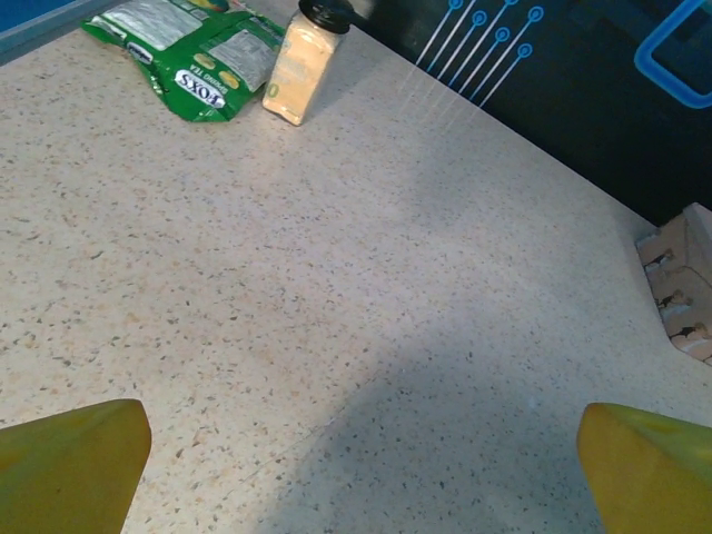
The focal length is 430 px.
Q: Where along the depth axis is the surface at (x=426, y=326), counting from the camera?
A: About 33.8 cm.
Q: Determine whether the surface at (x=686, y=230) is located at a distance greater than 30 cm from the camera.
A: yes
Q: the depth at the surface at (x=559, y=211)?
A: Close to 54.4 cm.
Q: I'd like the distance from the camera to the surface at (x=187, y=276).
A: Somewhere near 27.0 cm.
